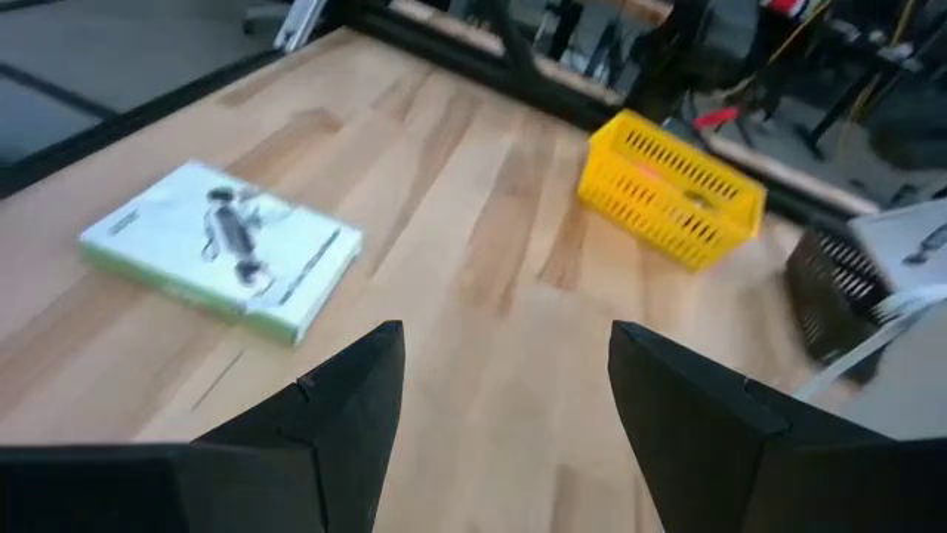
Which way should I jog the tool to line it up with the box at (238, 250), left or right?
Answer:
left
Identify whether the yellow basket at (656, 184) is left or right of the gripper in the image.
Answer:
right
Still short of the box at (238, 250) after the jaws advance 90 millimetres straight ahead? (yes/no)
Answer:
yes
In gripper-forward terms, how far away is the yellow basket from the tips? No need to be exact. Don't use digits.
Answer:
two hundred eighty-eight millimetres
